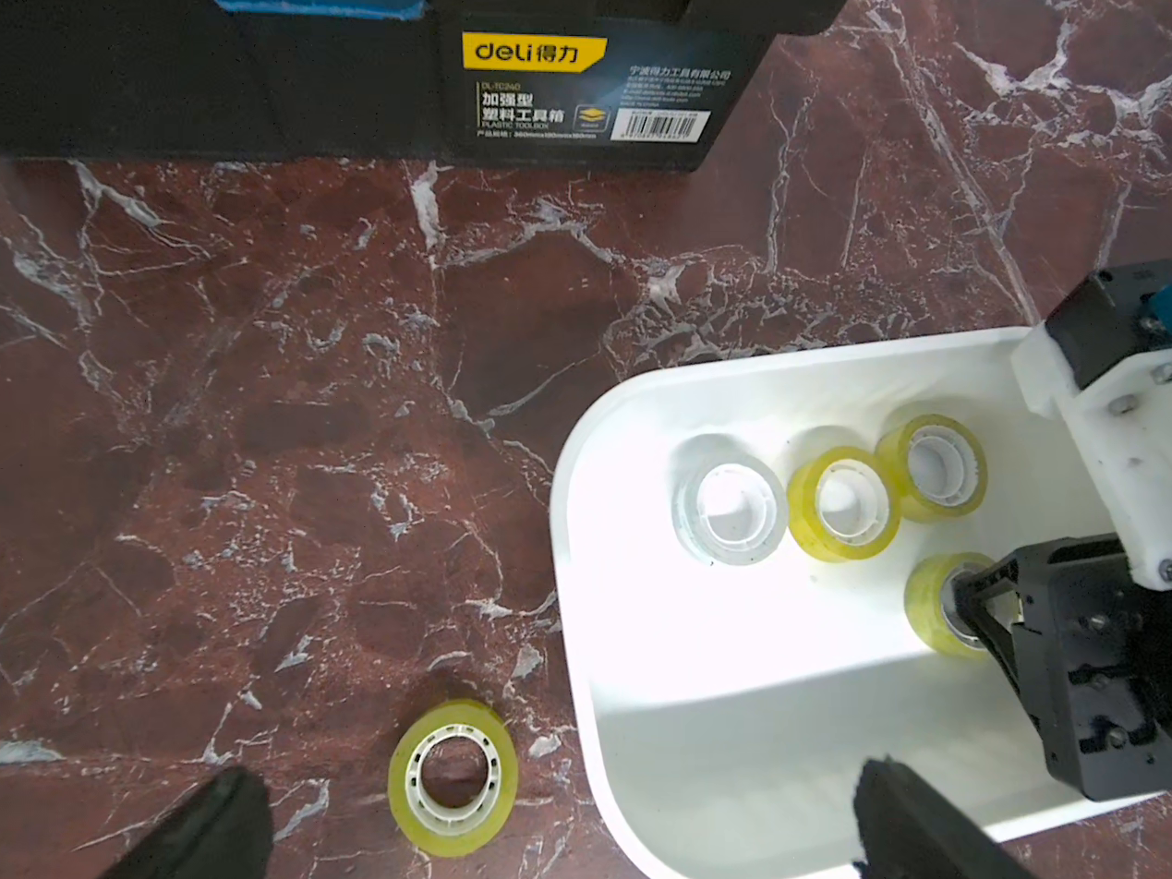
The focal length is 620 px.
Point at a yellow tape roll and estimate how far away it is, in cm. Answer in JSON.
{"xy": [448, 831], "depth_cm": 22.8}
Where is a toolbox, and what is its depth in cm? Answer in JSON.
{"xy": [233, 23], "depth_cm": 21.1}
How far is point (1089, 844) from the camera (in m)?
0.276
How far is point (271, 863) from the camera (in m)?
0.232
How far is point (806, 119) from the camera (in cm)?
34.2
